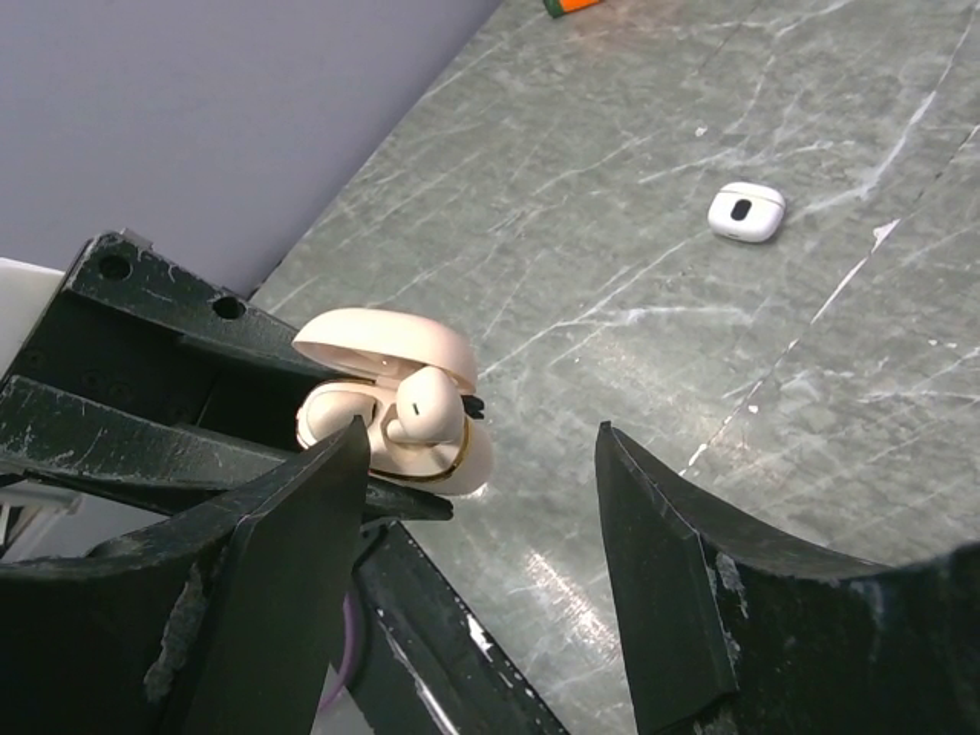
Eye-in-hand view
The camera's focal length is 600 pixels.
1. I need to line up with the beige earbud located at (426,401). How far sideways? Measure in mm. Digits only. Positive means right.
-11
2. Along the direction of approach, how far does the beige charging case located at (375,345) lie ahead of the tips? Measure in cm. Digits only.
1.5
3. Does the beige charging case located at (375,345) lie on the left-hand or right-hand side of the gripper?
left
